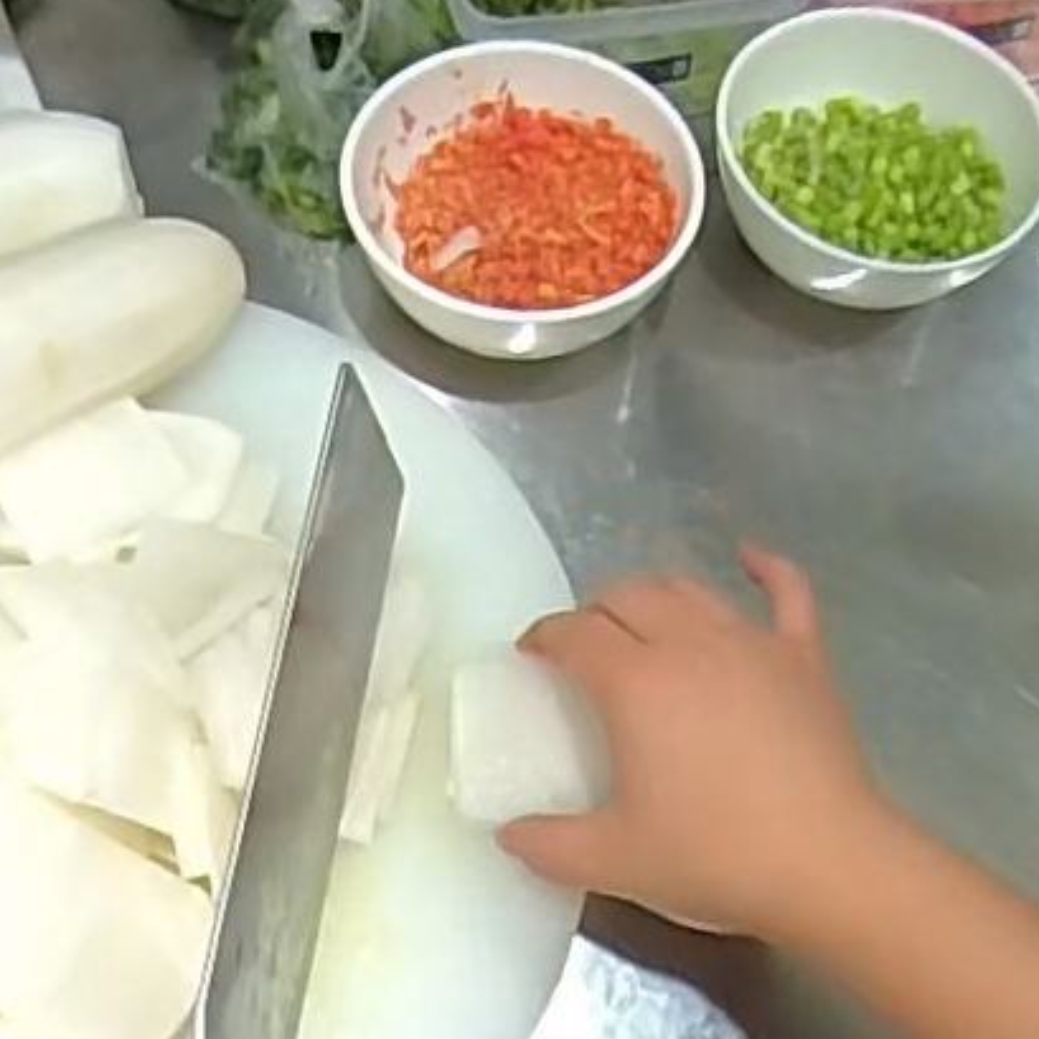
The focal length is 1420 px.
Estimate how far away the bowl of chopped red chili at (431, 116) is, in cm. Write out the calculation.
Endpoints: (340, 199), (704, 199)
Actual size ≈ 14.7 cm
Size in pixels = 704 - 340 = 364 px
Distance = focal length * actual size / size in pixels = 1420 * 14.7 / 364 = 57.3 cm
